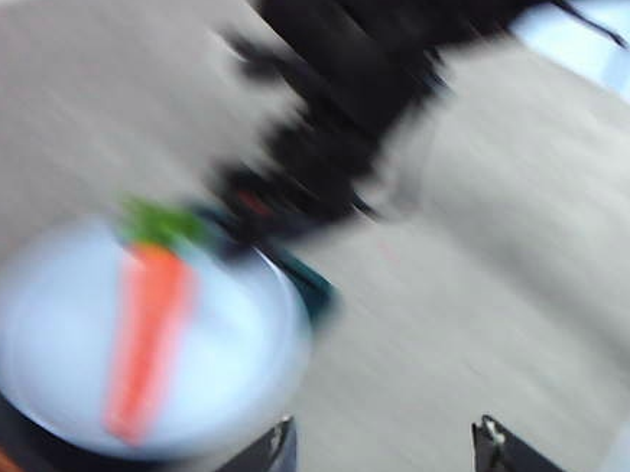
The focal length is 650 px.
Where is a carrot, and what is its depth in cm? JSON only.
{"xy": [156, 280], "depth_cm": 46.7}
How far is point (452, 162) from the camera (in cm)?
69.8
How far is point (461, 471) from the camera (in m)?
0.46
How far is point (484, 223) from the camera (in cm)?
64.6
